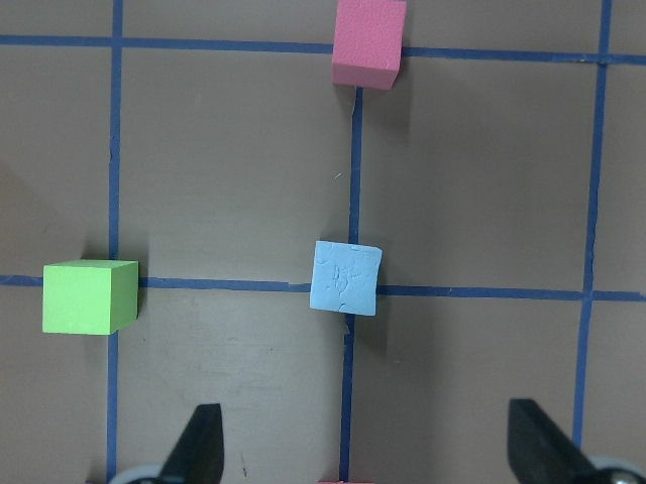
[request] Along the gripper's pointing direction, would the block near (88, 294) lie beyond a 0.4 metres advance?
(a) No (b) Yes
[reply] (a)
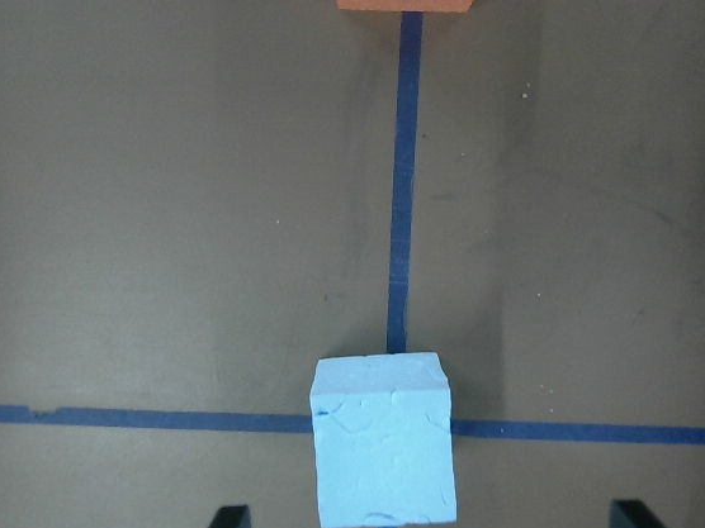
[request] Along the gripper's pointing direction, would the block near (382, 405) lie beyond a 0.059 metres advance?
(a) No (b) Yes
[reply] (b)
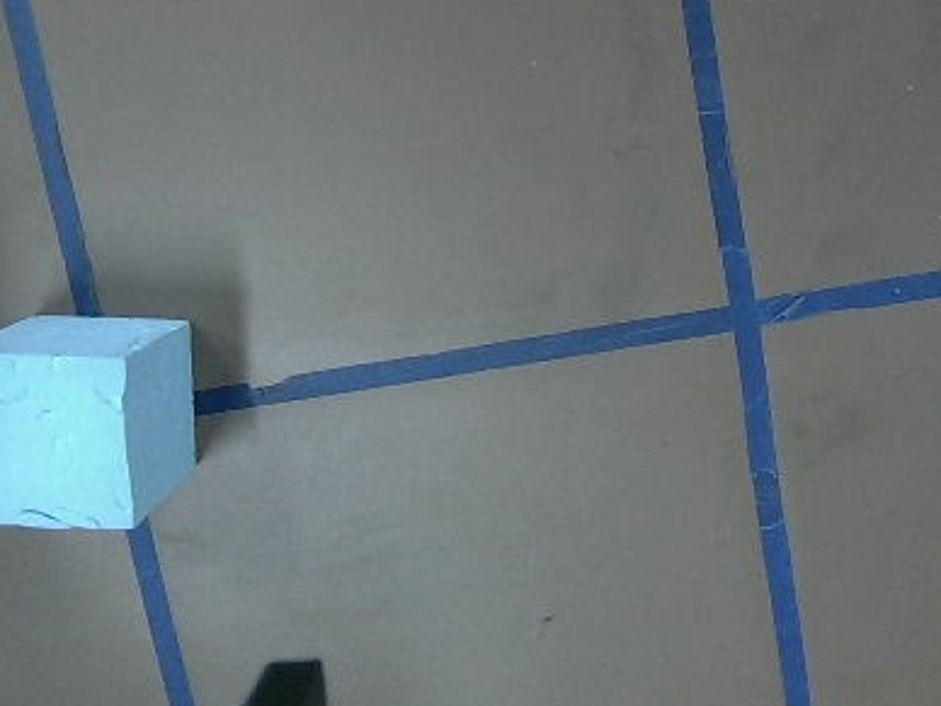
[request] Along the gripper's pointing direction, would the block near (71, 406) lie beyond a 0.49 metres advance?
(a) No (b) Yes
[reply] (a)
